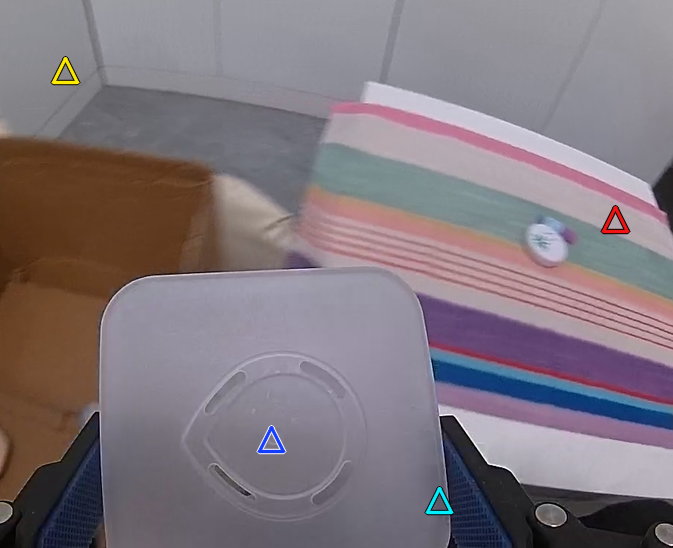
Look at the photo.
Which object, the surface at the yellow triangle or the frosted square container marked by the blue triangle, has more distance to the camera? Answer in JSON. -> {"value": "surface at the yellow triangle"}
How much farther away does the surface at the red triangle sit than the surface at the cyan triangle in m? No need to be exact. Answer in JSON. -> {"value_m": 0.49}
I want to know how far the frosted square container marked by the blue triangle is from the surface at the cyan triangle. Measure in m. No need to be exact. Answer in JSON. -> {"value_m": 0.05}
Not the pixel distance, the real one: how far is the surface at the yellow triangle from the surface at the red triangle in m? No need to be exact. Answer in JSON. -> {"value_m": 1.39}
